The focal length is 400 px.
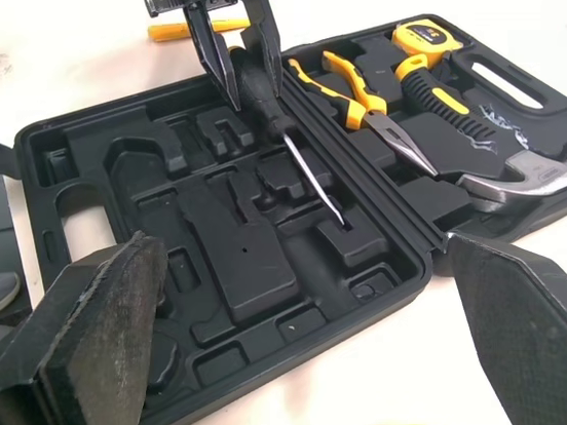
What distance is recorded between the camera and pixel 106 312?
0.064 meters

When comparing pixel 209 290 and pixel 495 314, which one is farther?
pixel 209 290

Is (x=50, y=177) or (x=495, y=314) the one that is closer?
(x=495, y=314)

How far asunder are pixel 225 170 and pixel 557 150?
0.245m

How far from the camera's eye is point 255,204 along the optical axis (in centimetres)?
26.4

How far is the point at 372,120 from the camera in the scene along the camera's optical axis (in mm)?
304

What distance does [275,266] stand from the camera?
23.4cm

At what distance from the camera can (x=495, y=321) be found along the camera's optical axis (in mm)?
80

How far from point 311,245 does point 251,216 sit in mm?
42

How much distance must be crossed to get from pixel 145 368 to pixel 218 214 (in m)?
0.176

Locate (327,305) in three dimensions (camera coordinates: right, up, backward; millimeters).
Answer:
(24, -51, -224)

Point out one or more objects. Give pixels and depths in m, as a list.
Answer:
- screwdriver (279, 117): 0.289 m

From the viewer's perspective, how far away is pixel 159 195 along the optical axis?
0.271 meters

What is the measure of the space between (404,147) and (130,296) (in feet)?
0.823

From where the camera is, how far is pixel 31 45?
16.21 inches

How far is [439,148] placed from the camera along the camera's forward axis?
293 mm

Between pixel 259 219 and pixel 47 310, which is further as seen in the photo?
pixel 259 219

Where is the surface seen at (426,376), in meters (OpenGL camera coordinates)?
(0.077, -0.088, -0.217)
